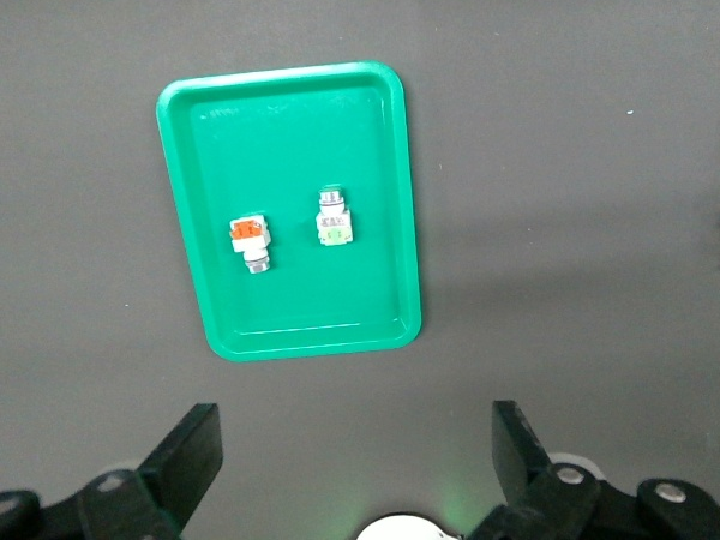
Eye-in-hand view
Measure how far the green tray seen at x=289, y=131 is from the gripper's fingertips. (Unit: inches)
16.7
